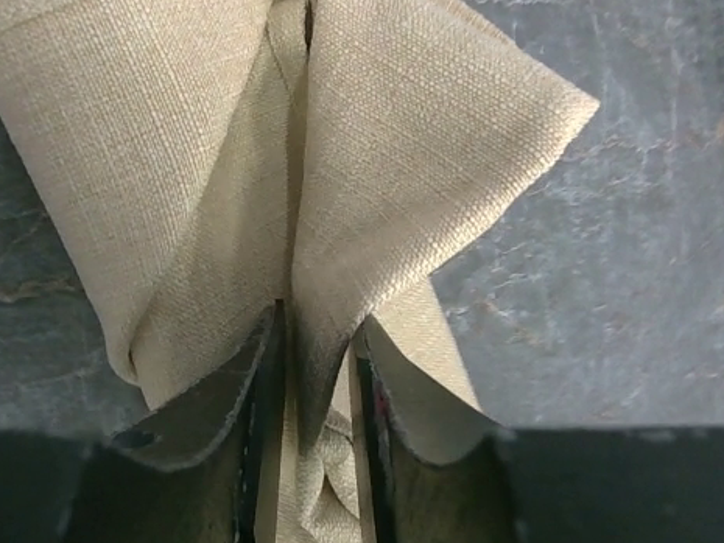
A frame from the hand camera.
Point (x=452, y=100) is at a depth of 0.124 metres.
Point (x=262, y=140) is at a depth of 0.137 metres.
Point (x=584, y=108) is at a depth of 0.121 metres.
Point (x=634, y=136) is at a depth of 0.290 metres.
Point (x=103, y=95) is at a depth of 0.109 metres.
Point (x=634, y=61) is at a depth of 0.287 metres.
